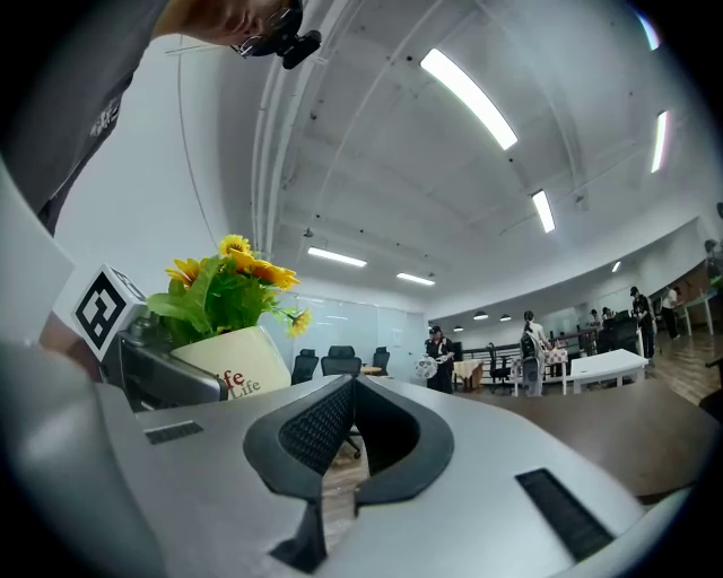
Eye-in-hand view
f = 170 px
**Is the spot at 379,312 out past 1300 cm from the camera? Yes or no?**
no

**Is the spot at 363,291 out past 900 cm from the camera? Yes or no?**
no

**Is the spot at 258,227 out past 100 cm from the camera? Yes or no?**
yes

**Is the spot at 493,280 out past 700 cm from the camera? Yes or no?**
no

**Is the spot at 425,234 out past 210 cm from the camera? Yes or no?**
yes

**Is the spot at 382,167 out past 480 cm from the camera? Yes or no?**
no

